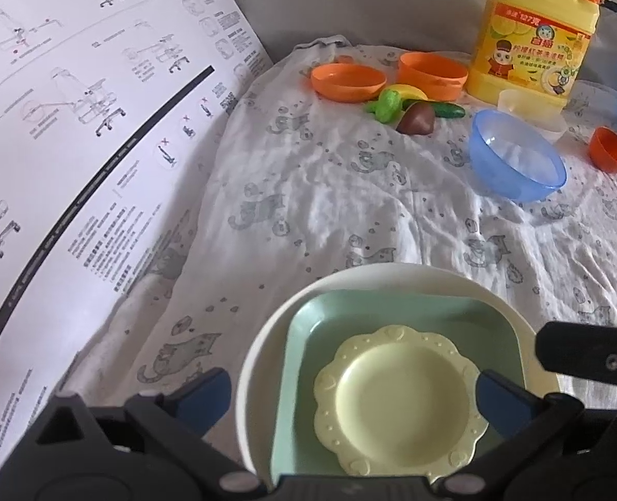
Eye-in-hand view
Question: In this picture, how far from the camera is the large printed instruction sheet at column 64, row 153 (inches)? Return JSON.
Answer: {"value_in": 10.2}

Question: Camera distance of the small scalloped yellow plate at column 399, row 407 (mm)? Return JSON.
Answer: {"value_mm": 193}

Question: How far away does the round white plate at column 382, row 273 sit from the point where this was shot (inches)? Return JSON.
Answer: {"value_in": 9.5}

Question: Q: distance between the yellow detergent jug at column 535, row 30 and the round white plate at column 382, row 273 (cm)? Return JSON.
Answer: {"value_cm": 38.6}

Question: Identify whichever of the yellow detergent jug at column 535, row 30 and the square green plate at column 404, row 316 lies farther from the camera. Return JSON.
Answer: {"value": "yellow detergent jug"}

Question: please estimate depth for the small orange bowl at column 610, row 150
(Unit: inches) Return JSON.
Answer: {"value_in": 14.5}

